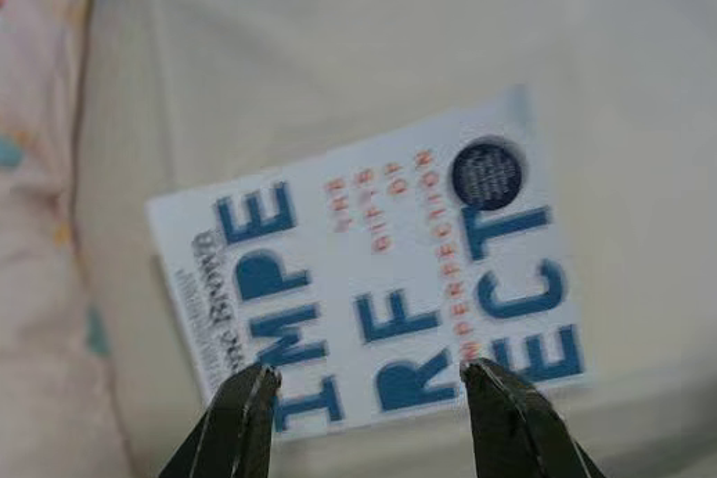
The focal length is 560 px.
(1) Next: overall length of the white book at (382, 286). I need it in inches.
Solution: 8.0
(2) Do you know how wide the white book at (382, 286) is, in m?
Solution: 0.146
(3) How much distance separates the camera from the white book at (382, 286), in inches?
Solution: 11.6
